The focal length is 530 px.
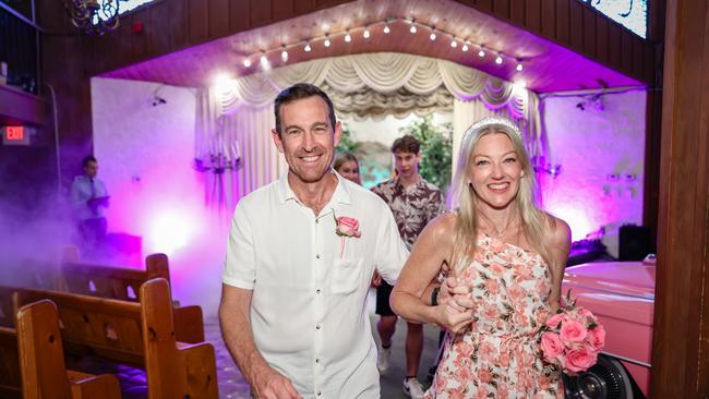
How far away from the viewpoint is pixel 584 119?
36.7 feet

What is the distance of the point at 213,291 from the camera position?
8477 millimetres

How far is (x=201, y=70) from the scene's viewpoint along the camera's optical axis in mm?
8945

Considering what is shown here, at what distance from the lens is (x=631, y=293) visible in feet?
11.0

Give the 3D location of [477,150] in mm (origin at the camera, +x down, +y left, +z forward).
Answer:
(-197, -498, 2170)

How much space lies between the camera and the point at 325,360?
6.37ft

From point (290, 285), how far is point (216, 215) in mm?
8496

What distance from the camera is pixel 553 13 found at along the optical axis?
25.7ft

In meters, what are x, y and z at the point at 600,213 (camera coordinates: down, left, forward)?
(0.28, -5.09, 11.07)

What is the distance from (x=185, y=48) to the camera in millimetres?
7617

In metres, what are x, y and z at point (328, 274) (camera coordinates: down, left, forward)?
(0.28, 0.10, 2.00)

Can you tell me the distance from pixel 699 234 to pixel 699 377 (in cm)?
44

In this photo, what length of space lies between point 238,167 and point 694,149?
9109mm

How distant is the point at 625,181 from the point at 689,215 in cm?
1032

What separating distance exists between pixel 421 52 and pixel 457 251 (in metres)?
7.83

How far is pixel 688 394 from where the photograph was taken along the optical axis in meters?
1.64

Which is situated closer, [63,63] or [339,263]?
[339,263]

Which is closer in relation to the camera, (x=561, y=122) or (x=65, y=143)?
(x=65, y=143)

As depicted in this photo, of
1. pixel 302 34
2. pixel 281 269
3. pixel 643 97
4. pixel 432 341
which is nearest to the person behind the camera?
pixel 281 269

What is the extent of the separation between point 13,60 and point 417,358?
717cm

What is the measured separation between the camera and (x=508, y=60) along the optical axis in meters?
9.16

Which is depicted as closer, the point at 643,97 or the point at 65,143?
the point at 65,143

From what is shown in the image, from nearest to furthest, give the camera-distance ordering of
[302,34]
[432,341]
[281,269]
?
[281,269]
[432,341]
[302,34]
